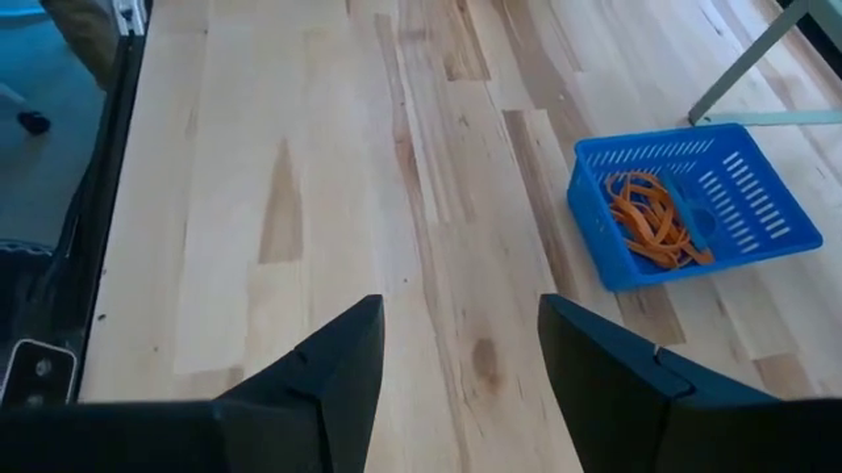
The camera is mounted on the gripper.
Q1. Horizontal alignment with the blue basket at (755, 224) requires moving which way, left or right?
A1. Right

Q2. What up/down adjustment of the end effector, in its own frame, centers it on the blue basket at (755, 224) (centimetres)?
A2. Down 5.2 centimetres

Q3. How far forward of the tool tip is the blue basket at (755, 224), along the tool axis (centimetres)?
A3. 21.9 centimetres

